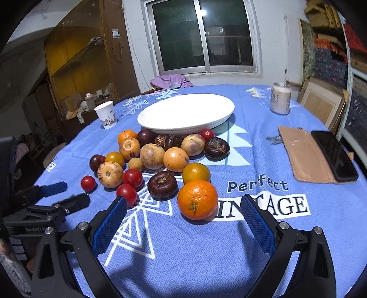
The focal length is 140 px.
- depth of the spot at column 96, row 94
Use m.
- about 1.465m
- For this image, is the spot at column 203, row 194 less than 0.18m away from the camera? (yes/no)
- yes
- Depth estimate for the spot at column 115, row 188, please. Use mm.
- about 215mm
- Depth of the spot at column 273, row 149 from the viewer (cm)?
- about 22.7cm
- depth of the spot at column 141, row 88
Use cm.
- about 149.2cm
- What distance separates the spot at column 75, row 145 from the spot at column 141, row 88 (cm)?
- about 136.9cm
